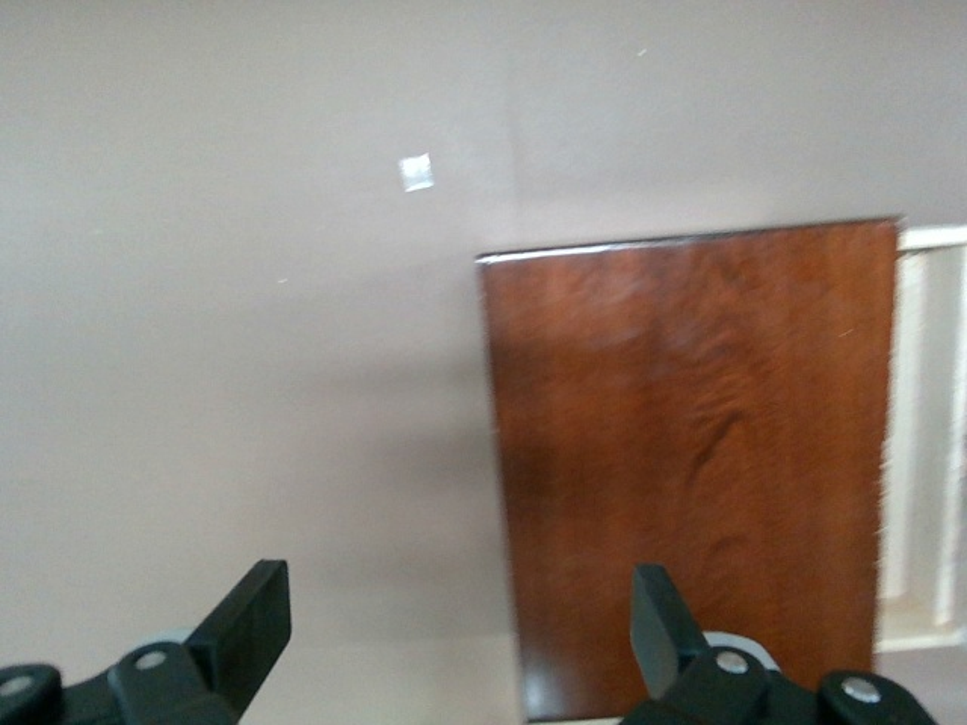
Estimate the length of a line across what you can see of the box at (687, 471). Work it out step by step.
True span ≈ 25.0 cm
Endpoints: (502, 491), (881, 452)
Span in pixels = sqrt((881 - 502)^2 + (491 - 452)^2) = 381 px
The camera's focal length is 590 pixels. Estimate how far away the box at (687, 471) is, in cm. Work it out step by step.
Depth = focal length * true span / span in pixels = 590 * 25.0 / 381 = 38.7 cm
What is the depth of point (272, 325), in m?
0.578
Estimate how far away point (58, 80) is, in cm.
53.1
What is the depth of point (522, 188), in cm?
54.6
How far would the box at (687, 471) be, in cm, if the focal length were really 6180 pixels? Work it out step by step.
Depth = focal length * true span / span in pixels = 6180 * 25.0 / 381 = 405.5 cm
